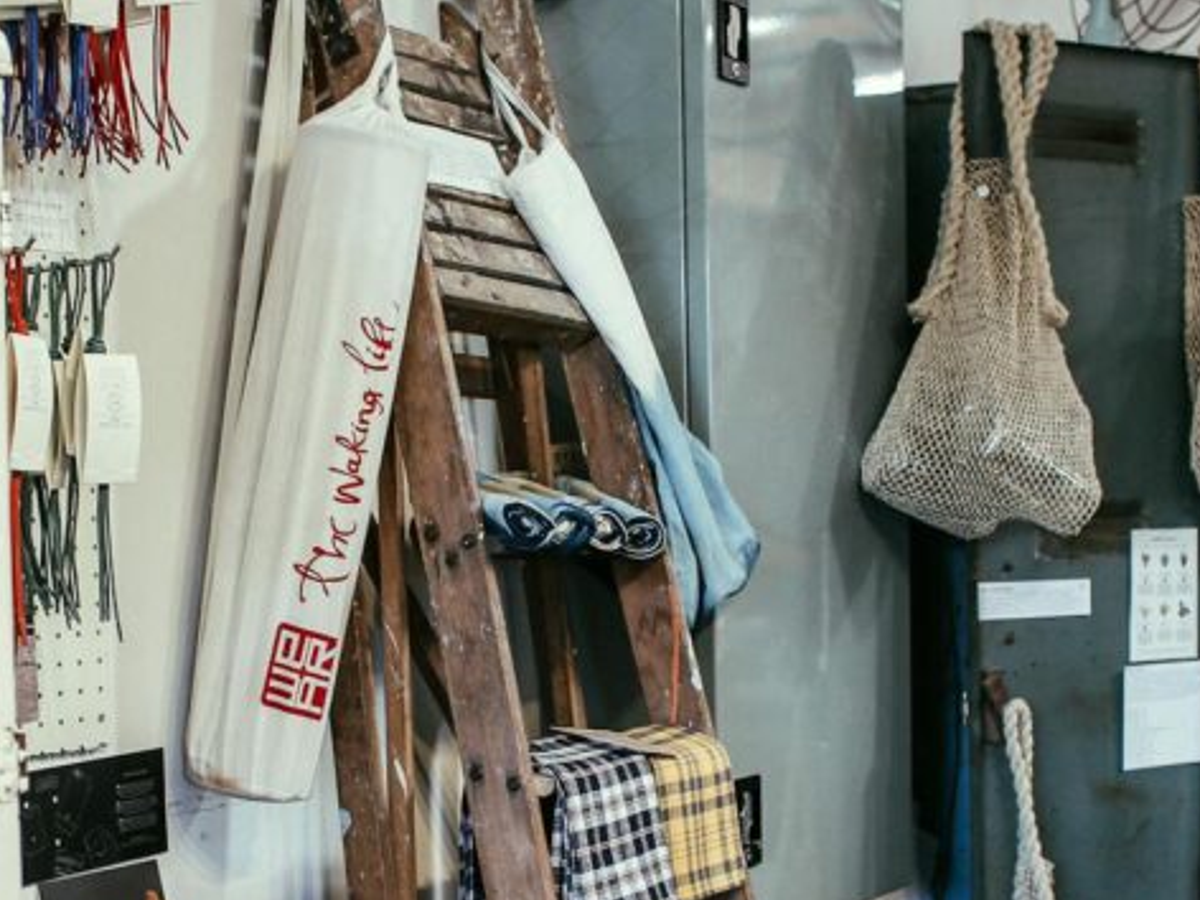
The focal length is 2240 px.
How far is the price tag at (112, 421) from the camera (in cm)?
205.1
